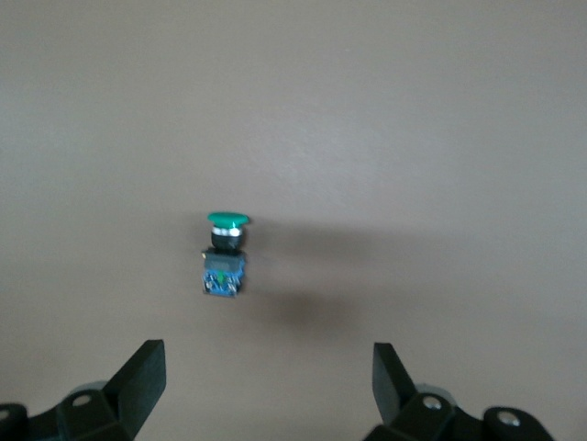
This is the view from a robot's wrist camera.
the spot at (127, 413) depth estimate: 4.6 inches
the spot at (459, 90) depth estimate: 13.2 inches
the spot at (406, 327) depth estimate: 14.1 inches
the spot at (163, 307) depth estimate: 14.8 inches
